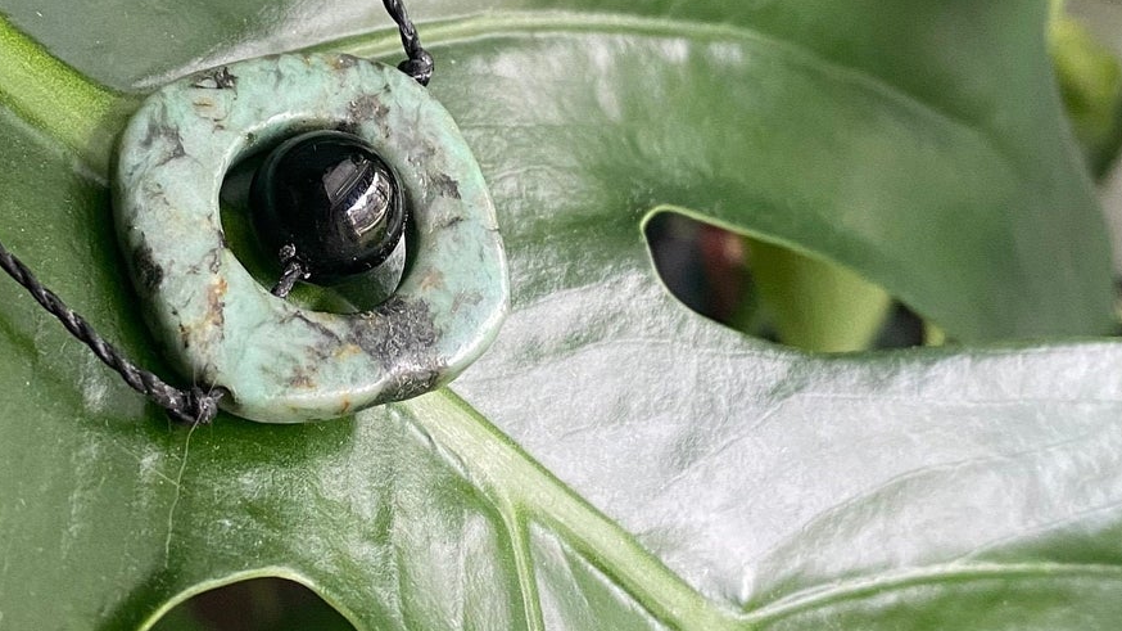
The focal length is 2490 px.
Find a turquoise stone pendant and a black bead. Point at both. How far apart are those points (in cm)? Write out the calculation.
Turquoise stone pendant: at (240, 302), depth: about 18.5 cm
Black bead: at (327, 203), depth: about 18.7 cm
Difference across the image: about 1.0 cm
Depth difference = 18.7 - 18.5 = 0.2 cm
Total distance = sqrt(difference across the image^2 + depth difference^2) = sqrt(1.0^2 + 0.2^2) = 1.0 cm
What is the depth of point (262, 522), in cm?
19.0
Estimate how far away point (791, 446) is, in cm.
20.5
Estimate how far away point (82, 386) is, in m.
0.188
